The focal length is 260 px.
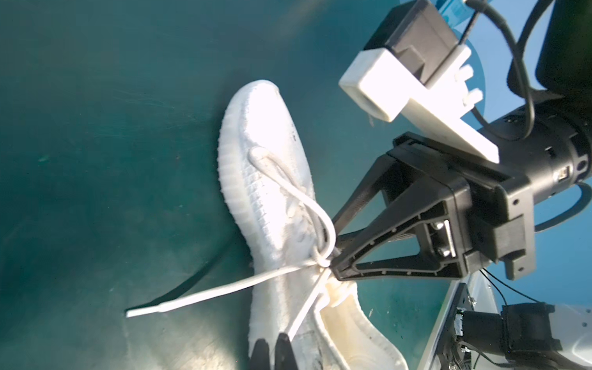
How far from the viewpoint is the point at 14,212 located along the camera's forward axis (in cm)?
11.7

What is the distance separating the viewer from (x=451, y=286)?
1.748ft

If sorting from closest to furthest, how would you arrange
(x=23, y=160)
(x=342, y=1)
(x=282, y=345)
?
(x=282, y=345) < (x=23, y=160) < (x=342, y=1)

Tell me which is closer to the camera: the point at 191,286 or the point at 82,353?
the point at 82,353

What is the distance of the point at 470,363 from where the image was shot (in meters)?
0.509

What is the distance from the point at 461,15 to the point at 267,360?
0.170 metres

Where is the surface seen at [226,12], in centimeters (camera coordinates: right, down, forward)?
(-6.6, -14.9, 24.0)

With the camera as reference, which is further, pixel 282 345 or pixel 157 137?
pixel 157 137

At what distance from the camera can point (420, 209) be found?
0.528 ft

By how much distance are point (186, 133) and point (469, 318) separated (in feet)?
1.846

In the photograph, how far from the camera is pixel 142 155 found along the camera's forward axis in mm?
165

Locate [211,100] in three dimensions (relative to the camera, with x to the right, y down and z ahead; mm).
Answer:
(-71, -65, 212)

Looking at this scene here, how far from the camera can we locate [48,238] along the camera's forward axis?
0.124 metres

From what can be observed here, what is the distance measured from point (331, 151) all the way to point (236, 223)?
0.162m

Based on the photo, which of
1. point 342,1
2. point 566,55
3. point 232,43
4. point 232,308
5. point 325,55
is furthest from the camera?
point 342,1

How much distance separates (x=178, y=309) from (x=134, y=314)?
27 millimetres

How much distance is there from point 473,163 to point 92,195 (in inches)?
8.75

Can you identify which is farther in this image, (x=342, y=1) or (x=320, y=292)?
(x=342, y=1)

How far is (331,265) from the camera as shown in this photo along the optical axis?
0.591 ft

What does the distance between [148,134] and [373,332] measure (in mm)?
197

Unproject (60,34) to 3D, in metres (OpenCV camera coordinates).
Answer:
(-0.139, -0.083, 0.143)

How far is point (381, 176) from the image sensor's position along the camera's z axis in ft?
0.653

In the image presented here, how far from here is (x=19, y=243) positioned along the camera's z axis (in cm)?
11.6
